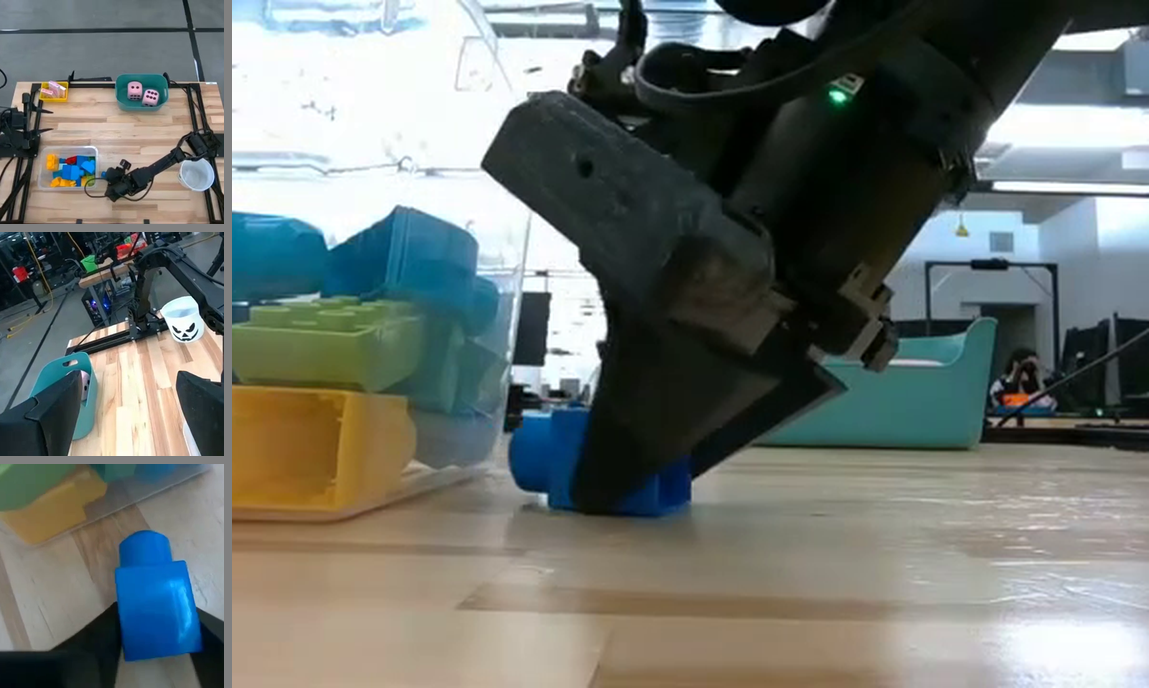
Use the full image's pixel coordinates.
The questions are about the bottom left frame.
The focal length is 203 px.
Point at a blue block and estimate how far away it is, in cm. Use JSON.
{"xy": [157, 610], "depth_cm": 8.2}
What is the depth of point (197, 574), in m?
0.12
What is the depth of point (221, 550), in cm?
12.0
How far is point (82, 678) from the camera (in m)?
0.05
